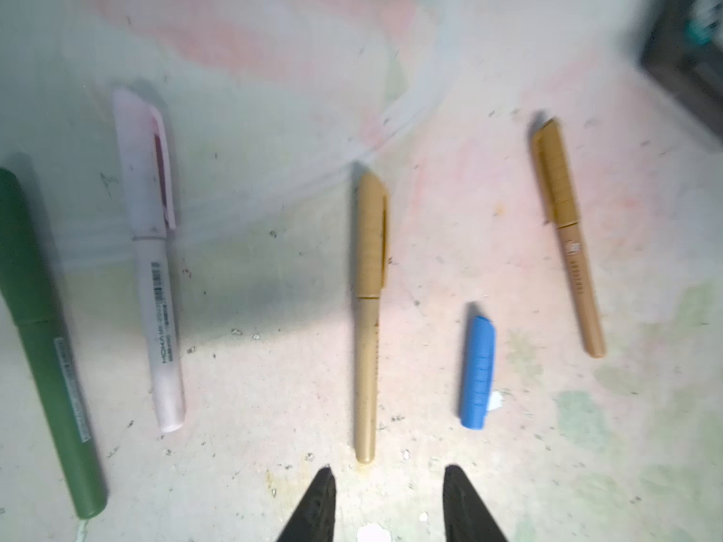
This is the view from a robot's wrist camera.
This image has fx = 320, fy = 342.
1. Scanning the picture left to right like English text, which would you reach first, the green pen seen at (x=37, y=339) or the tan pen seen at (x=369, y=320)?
the green pen
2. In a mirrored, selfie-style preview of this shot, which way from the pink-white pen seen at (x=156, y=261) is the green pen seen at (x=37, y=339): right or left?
right
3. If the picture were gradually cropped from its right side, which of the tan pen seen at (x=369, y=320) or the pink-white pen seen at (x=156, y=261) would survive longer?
the pink-white pen
